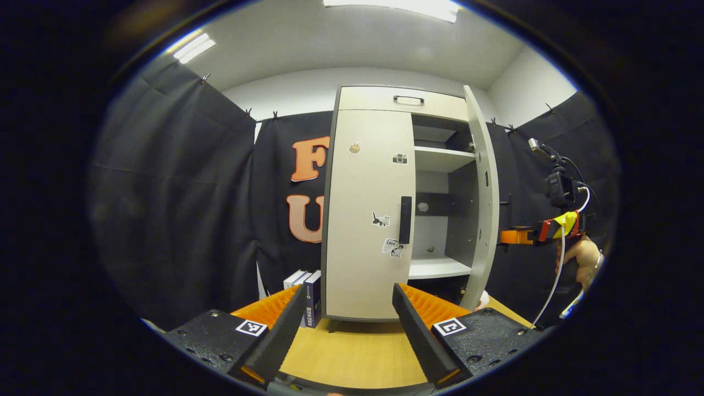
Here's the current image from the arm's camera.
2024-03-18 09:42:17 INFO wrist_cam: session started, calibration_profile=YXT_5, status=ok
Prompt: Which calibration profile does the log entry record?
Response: YXT_5

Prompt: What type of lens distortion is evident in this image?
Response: Strong fisheye distortion

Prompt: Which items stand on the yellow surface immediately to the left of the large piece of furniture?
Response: Several books stand upright next to the cabinet.

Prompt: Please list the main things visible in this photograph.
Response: Cabinet, books, orange letters, black curtains, gripper jaws

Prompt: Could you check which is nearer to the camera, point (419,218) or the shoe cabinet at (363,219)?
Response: The shoe cabinet at (363,219)

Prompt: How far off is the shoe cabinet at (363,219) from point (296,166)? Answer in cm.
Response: Approximately 73.4 cm

